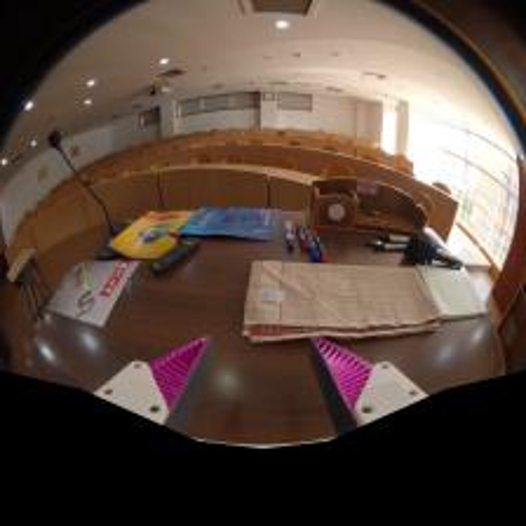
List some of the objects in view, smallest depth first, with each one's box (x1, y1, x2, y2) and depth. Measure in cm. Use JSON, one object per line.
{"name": "black microphone", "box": [406, 235, 463, 270], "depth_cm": 43.4}
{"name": "black remote control", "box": [148, 237, 200, 275], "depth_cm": 48.5}
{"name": "wooden desk organizer", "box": [308, 178, 427, 235], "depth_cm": 52.4}
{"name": "yellow magazine", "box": [108, 211, 195, 258], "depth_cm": 55.9}
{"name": "blue booklet", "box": [178, 207, 279, 240], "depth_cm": 59.0}
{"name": "wooden chair", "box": [322, 164, 355, 178], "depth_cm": 228.5}
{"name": "wooden chair", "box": [275, 157, 296, 169], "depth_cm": 234.2}
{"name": "wooden chair", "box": [150, 160, 169, 171], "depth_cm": 312.0}

